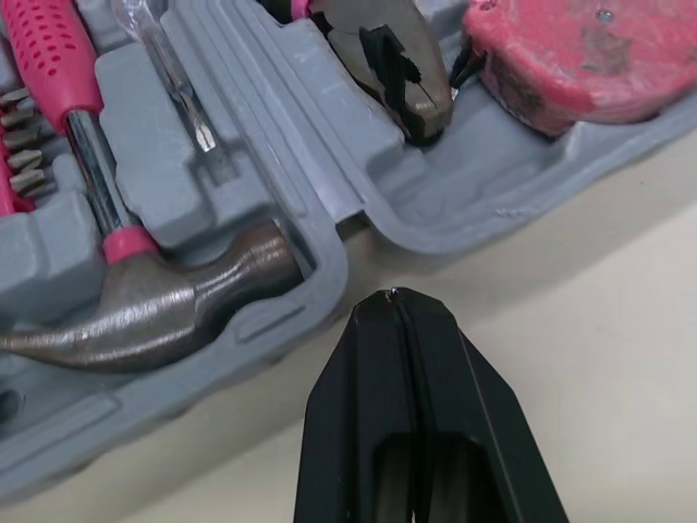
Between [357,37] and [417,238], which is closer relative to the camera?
[417,238]

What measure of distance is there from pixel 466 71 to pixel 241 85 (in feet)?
0.21

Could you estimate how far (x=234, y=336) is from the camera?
0.306ft

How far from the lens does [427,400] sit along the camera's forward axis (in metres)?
0.06

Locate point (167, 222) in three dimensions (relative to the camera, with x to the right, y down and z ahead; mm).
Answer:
(-46, -11, 106)

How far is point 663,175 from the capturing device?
12.2 cm

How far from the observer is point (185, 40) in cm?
12.5

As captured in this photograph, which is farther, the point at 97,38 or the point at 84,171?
the point at 97,38

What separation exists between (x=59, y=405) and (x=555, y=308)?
12.7cm

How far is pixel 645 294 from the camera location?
11.1 cm

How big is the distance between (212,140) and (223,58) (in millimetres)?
26

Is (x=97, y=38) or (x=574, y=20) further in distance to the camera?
(x=97, y=38)

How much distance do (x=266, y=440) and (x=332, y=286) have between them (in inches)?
1.66

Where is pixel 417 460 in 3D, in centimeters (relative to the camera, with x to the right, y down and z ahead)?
(0.9, 2.7, 6.0)

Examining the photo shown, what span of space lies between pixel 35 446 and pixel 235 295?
50 millimetres

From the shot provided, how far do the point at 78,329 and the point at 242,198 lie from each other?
0.157ft

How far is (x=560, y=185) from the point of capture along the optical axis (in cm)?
9.8

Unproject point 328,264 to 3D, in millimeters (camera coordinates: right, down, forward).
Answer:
(-5, -1, 96)

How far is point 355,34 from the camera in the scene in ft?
0.40

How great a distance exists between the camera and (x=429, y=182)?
113 millimetres

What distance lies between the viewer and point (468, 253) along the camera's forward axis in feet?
0.38
